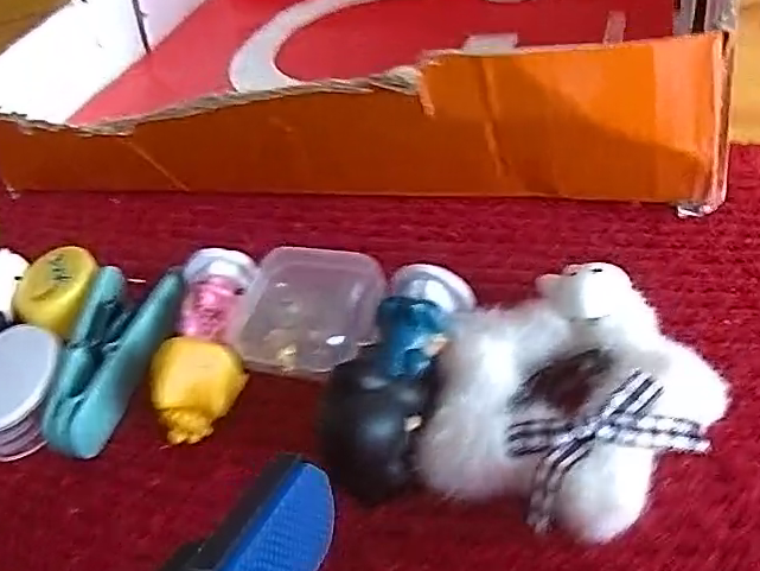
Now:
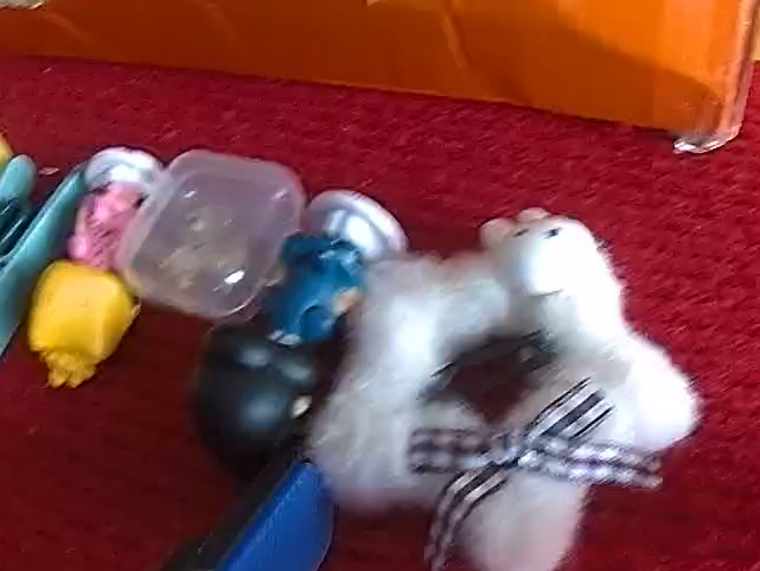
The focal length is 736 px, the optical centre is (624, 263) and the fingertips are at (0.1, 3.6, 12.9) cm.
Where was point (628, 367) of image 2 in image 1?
[670, 360]
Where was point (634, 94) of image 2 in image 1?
[641, 173]
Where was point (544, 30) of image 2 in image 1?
[568, 125]
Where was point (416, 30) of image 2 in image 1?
[463, 138]
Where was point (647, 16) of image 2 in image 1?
[645, 106]
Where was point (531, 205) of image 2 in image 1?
[573, 263]
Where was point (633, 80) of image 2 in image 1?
[640, 160]
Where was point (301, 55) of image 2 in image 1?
[361, 170]
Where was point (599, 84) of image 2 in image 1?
[613, 169]
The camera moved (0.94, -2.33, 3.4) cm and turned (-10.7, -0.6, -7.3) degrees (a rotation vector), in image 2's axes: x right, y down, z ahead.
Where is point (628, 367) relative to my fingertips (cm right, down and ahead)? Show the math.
Same point in image 1: (670, 360)
Lens distortion: small
With the camera's turn undone = (670, 360) rotated by (10.7, 0.6, 7.3) degrees = (673, 228)
Disparity in y = 228 - 367 = -139 px
Pixels from centre = 228 - 263 = -35 px
Depth = (focal length · move down - pixels from centre · move ahead) / disparity = (736 · (-2.33) - (-35) · 3.4) / (-139) = (-1714.88 - (-119)) / (-139) = -1595.88 / (-139) = 11.5 cm
Right of the camera = (x - centre x) · depth / focal length = (628 - 624) · 11.5 / 736 = 0.1 cm
Down from the camera = (y - centre y) · depth / focal length = (367 - 263) · 11.5 / 736 = 1.6 cm
Offset = (right, down, depth) - fingertips = (0.1, 1.6, 11.5) - (0.1, 3.6, 12.9) = (0.0, -2.0, -1.4) cm
Between the fingers? no
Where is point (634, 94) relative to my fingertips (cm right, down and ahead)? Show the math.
Same point in image 1: (641, 173)
Lens distortion: small
With the camera's turn undone = (641, 173) rotated by (10.7, 0.6, 7.3) degrees = (670, 32)
Disparity in y = 32 - 94 = -62 px
Pixels from centre = 32 - 263 = -231 px
Depth = (focal length · move down - pixels from centre · move ahead) / disparity = (736 · (-2.33) - (-231) · 3.4) / (-62) = (-1714.88 - (-785.4)) / (-62) = -929.48 / (-62) = 15.0 cm
Right of the camera = (x - centre x) · depth / focal length = (634 - 624) · 15.0 / 736 = 0.2 cm
Down from the camera = (y - centre y) · depth / focal length = (94 - 263) · 15.0 / 736 = -3.4 cm
Offset = (right, down, depth) - fingertips = (0.2, -3.4, 15.0) - (0.1, 3.6, 12.9) = (0.1, -7.0, 2.1) cm
Between the fingers? no
